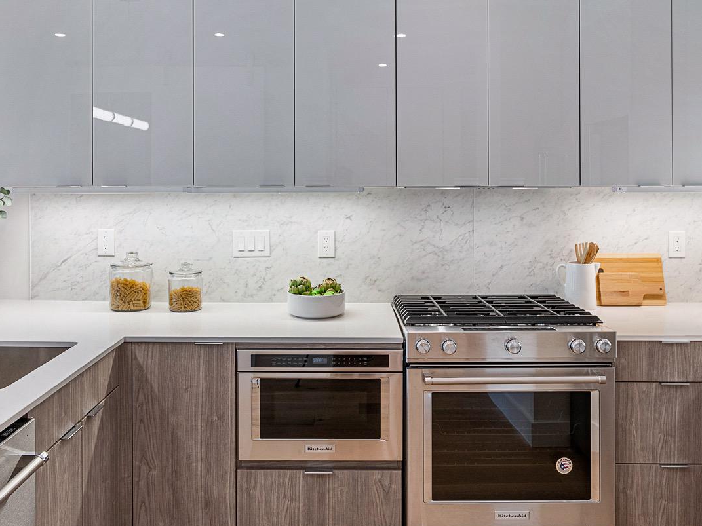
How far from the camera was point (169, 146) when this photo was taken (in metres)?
2.72

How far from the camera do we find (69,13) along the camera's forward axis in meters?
2.67

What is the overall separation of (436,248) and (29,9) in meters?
1.95

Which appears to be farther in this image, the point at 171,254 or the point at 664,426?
the point at 171,254

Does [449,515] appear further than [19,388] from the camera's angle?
Yes

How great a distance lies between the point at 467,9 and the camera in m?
2.69

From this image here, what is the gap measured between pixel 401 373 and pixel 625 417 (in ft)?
2.61

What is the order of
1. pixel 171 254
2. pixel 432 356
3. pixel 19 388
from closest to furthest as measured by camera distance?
pixel 19 388, pixel 432 356, pixel 171 254

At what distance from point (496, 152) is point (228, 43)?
114 cm

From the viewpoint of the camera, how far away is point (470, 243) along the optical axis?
311 centimetres

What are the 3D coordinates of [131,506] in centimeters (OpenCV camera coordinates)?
(-76, 84, 248)

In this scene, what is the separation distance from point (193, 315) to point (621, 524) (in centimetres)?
174

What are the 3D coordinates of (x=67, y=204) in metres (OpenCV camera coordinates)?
(-1.25, -0.26, 3.05)

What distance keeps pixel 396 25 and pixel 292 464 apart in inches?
66.4

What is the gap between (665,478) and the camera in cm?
254

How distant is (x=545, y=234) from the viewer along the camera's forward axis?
3.10 m

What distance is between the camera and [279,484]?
2.50 metres

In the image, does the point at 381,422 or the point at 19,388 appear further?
the point at 381,422

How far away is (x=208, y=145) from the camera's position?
107 inches

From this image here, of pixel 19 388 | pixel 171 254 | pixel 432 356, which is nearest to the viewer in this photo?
pixel 19 388

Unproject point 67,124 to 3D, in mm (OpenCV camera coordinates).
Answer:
(-1128, -550, 2715)

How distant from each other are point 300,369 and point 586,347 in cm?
98

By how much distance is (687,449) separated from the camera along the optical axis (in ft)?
8.29
